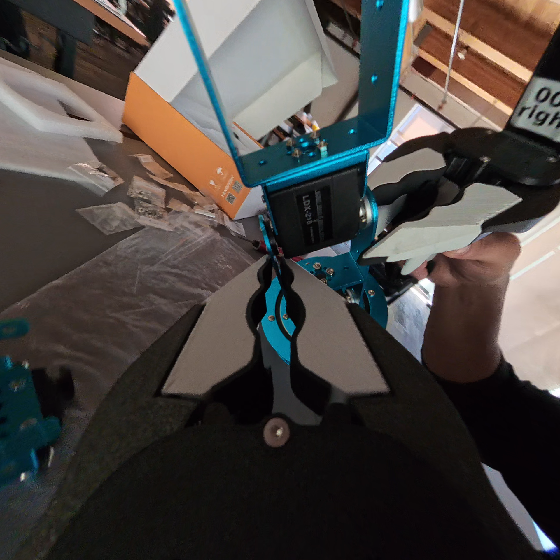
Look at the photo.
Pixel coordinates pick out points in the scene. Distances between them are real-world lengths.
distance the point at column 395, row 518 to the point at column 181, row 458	0.040 m
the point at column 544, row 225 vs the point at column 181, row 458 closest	the point at column 181, row 458
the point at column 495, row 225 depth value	0.124 m
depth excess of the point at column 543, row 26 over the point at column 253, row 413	2.638 m
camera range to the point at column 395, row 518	0.040 m
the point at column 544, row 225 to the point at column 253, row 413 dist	5.340 m
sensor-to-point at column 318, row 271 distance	0.161 m
